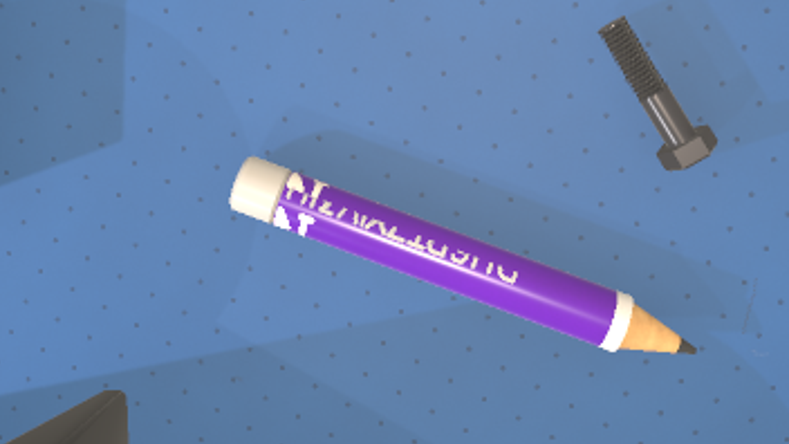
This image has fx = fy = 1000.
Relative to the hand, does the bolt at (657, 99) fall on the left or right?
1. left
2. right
2
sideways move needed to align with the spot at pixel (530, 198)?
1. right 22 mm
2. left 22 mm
1
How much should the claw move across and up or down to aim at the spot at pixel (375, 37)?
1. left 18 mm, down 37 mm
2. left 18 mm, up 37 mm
2
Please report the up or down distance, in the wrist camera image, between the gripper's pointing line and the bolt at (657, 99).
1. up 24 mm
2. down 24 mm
1
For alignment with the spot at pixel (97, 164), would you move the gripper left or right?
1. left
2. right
1
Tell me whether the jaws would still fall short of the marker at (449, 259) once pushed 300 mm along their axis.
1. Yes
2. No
2
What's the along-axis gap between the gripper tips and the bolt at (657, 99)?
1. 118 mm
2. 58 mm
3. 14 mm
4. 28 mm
1
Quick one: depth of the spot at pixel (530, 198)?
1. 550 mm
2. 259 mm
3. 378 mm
2
